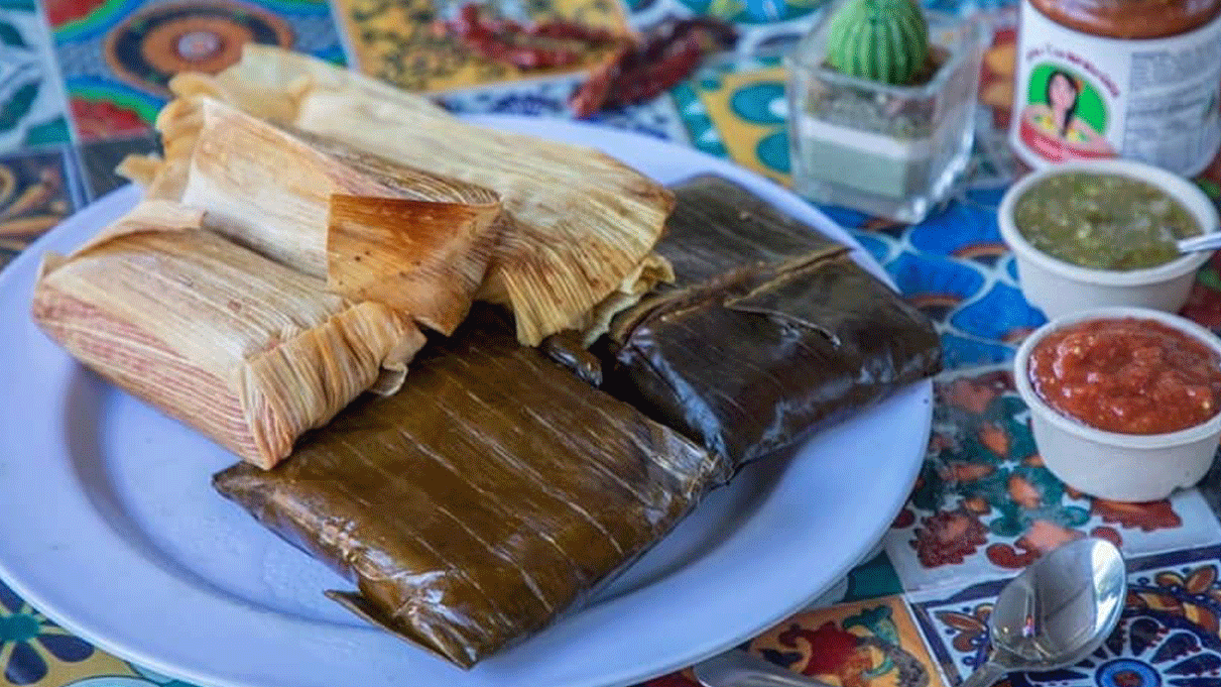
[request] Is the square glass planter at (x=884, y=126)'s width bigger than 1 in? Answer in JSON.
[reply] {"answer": true}
